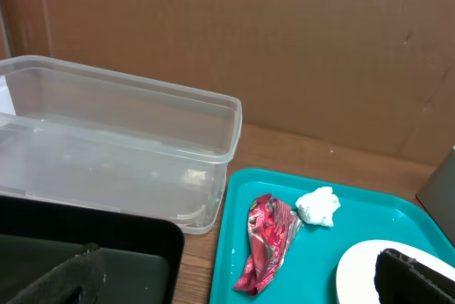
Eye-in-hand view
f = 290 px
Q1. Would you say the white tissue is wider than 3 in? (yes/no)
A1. no

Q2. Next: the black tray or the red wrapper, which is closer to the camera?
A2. the black tray

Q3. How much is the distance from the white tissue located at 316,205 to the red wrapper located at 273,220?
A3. roughly 2.6 in

